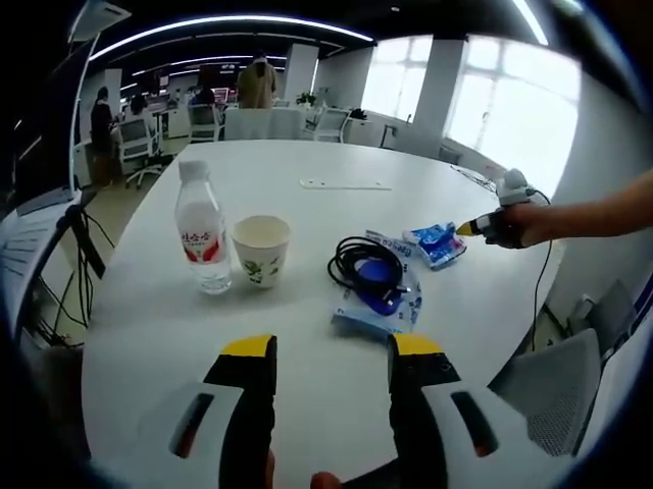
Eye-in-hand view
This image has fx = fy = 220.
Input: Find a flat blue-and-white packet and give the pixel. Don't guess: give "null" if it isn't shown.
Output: 380,306
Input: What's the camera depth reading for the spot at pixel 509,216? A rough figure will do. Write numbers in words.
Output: Two hundred ninety-three millimetres.
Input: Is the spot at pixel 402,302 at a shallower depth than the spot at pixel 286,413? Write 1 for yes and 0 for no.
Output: 0
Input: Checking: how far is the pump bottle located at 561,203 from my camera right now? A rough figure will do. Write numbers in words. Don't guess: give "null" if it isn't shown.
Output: null
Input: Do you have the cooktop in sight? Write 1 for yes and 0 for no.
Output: 0
